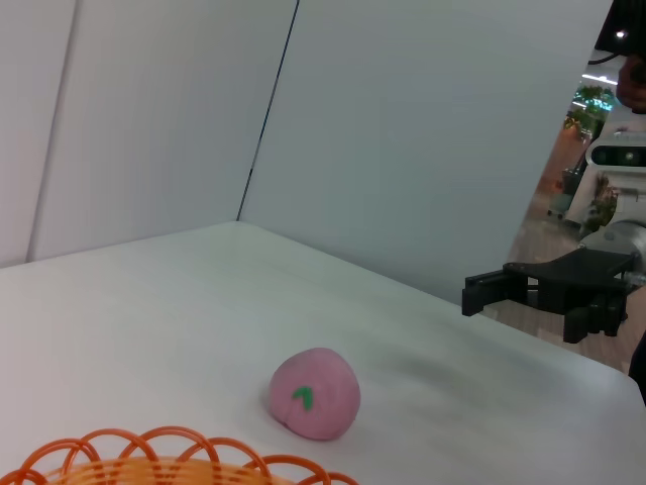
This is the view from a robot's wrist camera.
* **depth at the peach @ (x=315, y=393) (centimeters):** 41
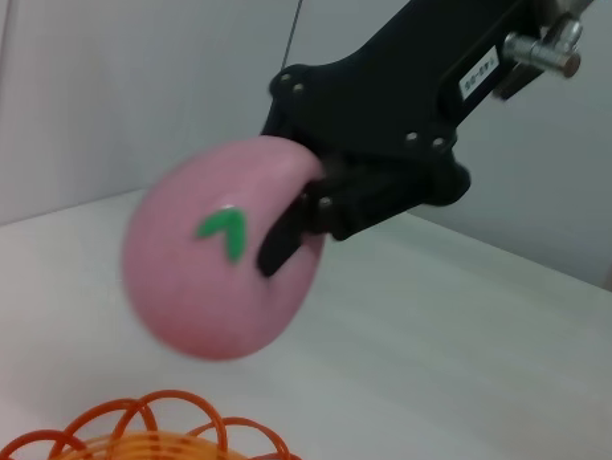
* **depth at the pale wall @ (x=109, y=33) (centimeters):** 58
